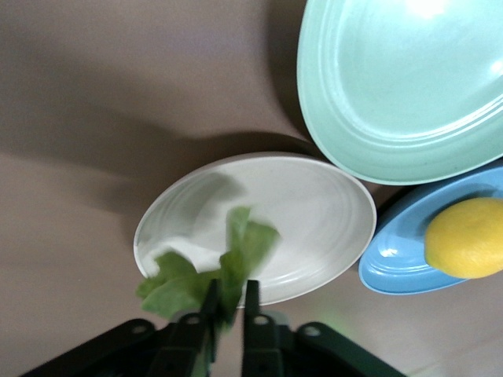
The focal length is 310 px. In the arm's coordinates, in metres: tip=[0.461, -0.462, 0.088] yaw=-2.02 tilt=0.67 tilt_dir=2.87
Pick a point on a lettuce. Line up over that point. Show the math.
Lettuce: at (209, 275)
Where the gripper would land: (222, 200)
Gap right in the image: about -0.012 m
Gap up in the image: about 0.008 m (measured in the arm's xy plane; from this camera angle, the point appears below the landing spot)
Image right, in the arm's axes = (cos(yaw), sin(yaw)) = (cos(-2.02), sin(-2.02)) = (-0.434, -0.901)
Image up, in the arm's axes = (-sin(yaw), cos(yaw)) = (0.901, -0.434)
Move = gap right * image right + gap up * image up = -0.012 * (-0.434, -0.901) + 0.008 * (0.901, -0.434) = (0.012, 0.007) m
New position = tip + move = (0.461, -0.462) + (0.012, 0.007) = (0.473, -0.455) m
Length of the move = sqrt(0.012^2 + 0.007^2) = 0.014 m
Lined up before moving (within 0.02 m)? 0.014 < 0.02, so yes
